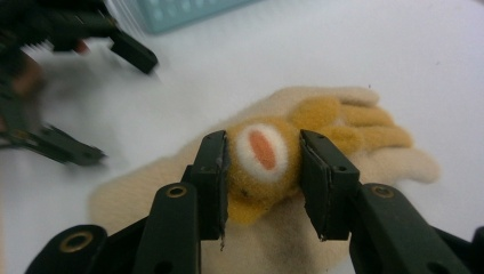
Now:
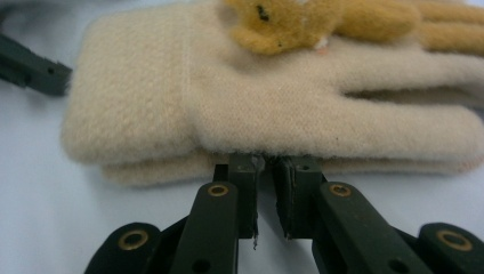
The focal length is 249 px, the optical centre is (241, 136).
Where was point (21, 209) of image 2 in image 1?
[51, 228]
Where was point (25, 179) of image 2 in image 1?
[55, 206]
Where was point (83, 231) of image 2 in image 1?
hidden
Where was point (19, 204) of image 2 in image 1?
[50, 224]
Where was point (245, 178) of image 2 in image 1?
on the gripper
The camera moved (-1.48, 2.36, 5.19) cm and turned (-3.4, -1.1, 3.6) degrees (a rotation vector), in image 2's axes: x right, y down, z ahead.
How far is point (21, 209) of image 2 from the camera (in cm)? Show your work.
Same point in image 1: (51, 228)
Lens distortion: small
With the camera's turn undone = (51, 228) rotated by (3.4, 1.1, -3.6) degrees = (68, 222)
Parallax in x = 68 - 21 = 47 px
Pixels from centre = 68 - 241 = -173 px
Depth = (focal length * move right - pixels from centre * move ahead) / parallax = (249 * (-1.48) - (-173) * 5.19) / 47 = (-368.52 - (-897.87)) / 47 = 529.35 / 47 = 11.3 cm
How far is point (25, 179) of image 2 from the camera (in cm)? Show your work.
Same point in image 1: (55, 206)
Lens distortion: small
With the camera's turn undone = (55, 206) rotated by (3.4, 1.1, -3.6) degrees = (69, 200)
Parallax in x = 69 - 25 = 44 px
Pixels from centre = 69 - 241 = -172 px
Depth = (focal length * move right - pixels from centre * move ahead) / parallax = (249 * (-1.48) - (-172) * 5.19) / 44 = (-368.52 - (-892.68)) / 44 = 524.16 / 44 = 11.9 cm
